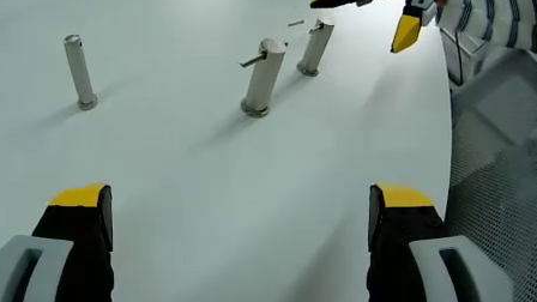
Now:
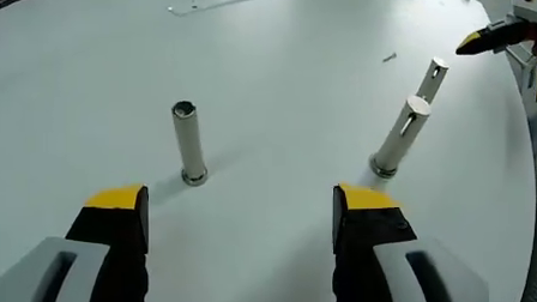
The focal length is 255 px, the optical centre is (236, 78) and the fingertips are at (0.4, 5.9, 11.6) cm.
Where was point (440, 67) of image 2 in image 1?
[324, 24]
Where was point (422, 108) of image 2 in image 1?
[277, 48]
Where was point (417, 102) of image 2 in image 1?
[274, 43]
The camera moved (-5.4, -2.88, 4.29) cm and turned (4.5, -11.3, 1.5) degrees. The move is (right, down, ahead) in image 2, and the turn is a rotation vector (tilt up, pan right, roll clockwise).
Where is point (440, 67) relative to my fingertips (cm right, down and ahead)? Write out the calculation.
Match in image 1: (324, 24)
Lens distortion: too large to triangulate
Depth by eye ≈ 17.7 cm
Right of the camera ≈ 18.6 cm
Down from the camera ≈ -1.0 cm
Offset = (right, down, depth) - fingertips = (18.6, -1.0, 17.7) - (0.4, 5.9, 11.6) = (18.2, -6.9, 6.1) cm
If I closed now, would that point be between the fingertips? no
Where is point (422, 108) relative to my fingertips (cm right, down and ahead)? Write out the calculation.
Match in image 1: (277, 48)
Lens distortion: too large to triangulate
Depth by eye ≈ 13.1 cm
Right of the camera ≈ 12.0 cm
Down from the camera ≈ 1.9 cm
Offset = (right, down, depth) - fingertips = (12.0, 1.9, 13.1) - (0.4, 5.9, 11.6) = (11.6, -4.0, 1.5) cm
If I closed now, would that point be between the fingertips? no
